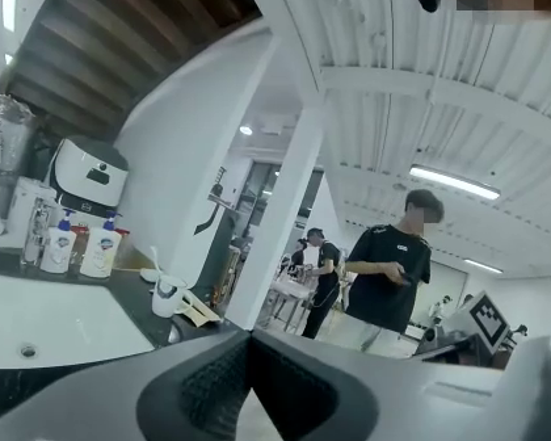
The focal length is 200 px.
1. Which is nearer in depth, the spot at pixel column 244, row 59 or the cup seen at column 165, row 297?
the cup seen at column 165, row 297
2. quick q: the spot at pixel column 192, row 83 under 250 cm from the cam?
yes
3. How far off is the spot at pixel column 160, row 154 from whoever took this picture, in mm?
1360 mm
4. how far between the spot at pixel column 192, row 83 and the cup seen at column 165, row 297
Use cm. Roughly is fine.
186 cm
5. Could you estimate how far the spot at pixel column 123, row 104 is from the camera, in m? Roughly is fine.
1.54 m
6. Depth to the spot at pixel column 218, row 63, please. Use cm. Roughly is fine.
145 cm
